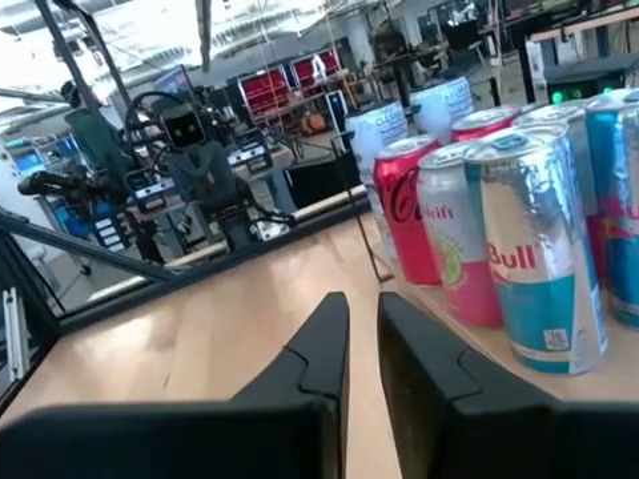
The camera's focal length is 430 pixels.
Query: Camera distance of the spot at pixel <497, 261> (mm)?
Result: 236
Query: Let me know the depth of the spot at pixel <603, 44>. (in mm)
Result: 3766
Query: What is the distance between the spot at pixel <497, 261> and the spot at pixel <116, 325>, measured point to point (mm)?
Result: 640
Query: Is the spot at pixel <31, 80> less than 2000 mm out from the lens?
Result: No
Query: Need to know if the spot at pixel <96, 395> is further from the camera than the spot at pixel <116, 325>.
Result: No
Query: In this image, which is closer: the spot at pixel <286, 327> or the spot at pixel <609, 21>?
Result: spot at pixel <286, 327>
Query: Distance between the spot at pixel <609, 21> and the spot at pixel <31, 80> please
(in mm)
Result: 4945
